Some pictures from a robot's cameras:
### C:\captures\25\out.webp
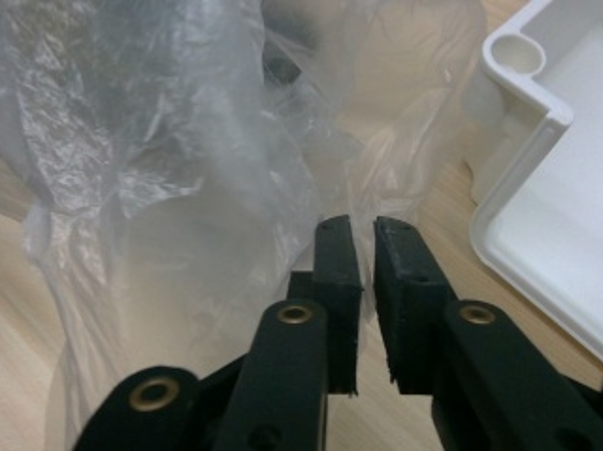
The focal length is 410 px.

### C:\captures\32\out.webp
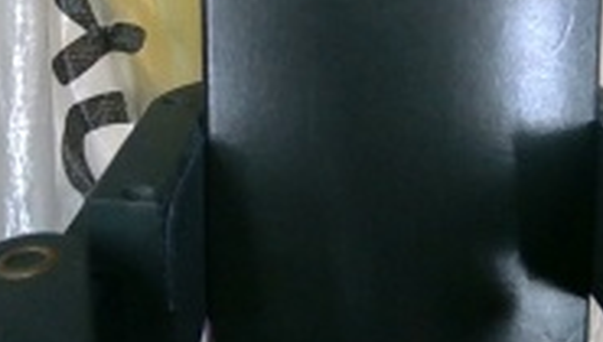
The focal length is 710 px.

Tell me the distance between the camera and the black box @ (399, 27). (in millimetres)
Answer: 87
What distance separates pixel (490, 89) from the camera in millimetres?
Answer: 88
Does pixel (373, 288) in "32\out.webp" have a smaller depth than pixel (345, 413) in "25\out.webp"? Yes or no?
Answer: yes
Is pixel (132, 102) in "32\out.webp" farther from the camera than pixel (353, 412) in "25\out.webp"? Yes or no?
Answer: yes
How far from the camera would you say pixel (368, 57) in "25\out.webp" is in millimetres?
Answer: 194
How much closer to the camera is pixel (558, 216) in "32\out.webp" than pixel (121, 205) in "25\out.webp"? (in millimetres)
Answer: 86
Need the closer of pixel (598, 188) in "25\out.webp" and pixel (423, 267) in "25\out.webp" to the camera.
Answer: pixel (423, 267) in "25\out.webp"
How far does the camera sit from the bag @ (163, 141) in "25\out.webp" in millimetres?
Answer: 181
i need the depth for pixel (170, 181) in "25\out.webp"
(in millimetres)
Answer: 176
